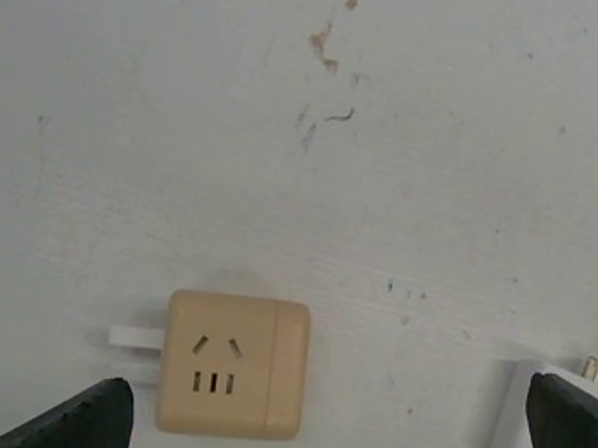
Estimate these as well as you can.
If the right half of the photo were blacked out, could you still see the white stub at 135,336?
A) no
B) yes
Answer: B) yes
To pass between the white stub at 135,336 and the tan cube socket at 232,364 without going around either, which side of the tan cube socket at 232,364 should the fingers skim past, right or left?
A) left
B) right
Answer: A) left
